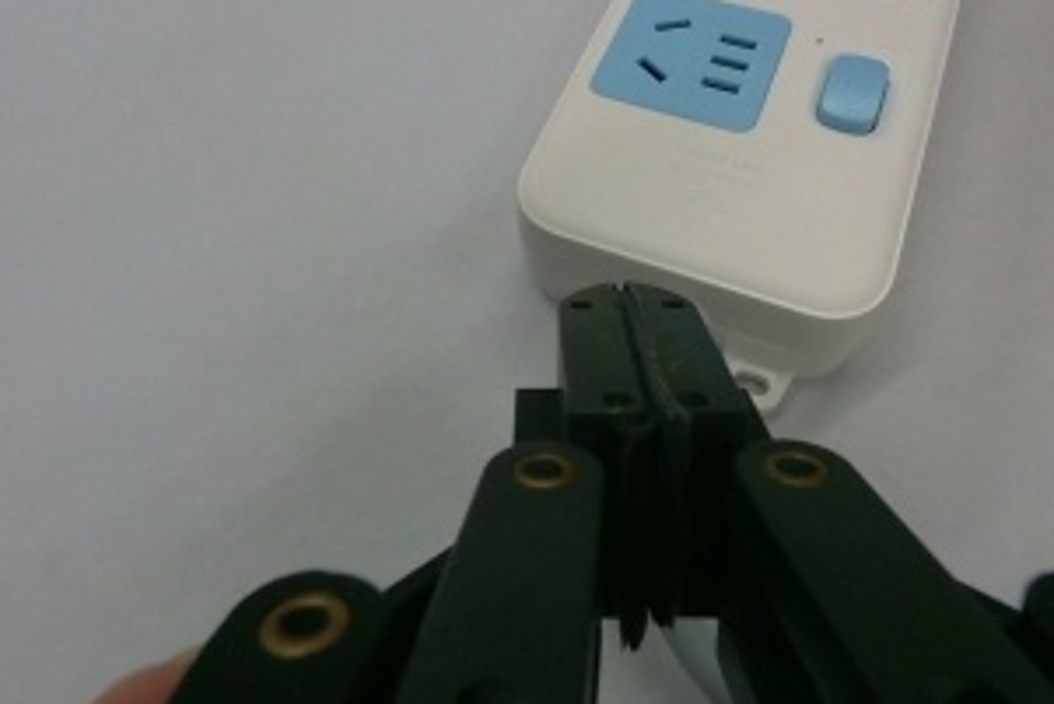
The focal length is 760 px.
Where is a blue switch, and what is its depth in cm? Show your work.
Location: (849, 92)
Edge pixels: (824, 87), (885, 102)
Apparent span = √((885 − 824)² + (102 − 87)²) = 63 px
Physical span ≈ 1.2 cm
Distance from the camera = focal length × physical span / apparent span = 760 × 1.2 / 63 = 14.5 cm
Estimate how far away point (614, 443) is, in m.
0.08
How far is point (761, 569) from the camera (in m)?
0.07
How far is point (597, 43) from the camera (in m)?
0.16
